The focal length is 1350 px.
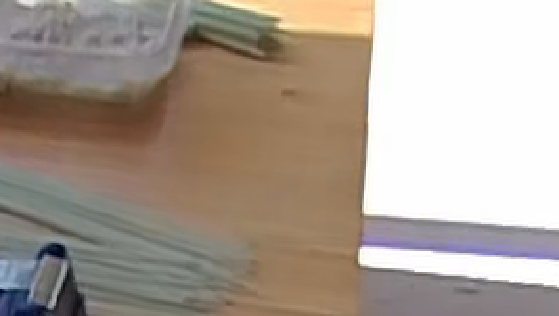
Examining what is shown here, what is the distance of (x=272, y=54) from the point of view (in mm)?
852

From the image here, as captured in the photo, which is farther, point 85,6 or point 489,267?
point 489,267

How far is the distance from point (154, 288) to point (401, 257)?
90.5cm

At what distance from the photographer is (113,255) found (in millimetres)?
665

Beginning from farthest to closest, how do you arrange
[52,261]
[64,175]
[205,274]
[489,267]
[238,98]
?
[489,267], [238,98], [64,175], [205,274], [52,261]

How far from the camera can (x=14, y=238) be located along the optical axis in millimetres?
671

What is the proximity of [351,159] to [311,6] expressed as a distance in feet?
0.59

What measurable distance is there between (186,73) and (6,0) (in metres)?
0.14

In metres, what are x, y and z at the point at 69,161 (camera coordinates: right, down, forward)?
(-0.114, 0.002, 0.733)

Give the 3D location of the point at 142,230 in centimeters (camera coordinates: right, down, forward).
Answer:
(-7.0, 3.7, 68.8)

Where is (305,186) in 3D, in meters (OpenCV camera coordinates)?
(0.014, 0.016, 0.734)

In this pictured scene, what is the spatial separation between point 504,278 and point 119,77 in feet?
2.78

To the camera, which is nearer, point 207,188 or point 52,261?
point 52,261

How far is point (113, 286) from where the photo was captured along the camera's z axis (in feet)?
2.10

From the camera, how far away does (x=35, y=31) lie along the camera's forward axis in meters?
0.82

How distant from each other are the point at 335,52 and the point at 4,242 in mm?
281

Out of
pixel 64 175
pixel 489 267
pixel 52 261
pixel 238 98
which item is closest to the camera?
pixel 52 261

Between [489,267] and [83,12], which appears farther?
[489,267]

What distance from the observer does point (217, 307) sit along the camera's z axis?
0.64 metres

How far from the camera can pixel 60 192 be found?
70.8 centimetres

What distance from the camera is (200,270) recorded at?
2.162ft

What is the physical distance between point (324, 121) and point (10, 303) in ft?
1.00

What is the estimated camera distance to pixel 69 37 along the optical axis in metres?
0.80
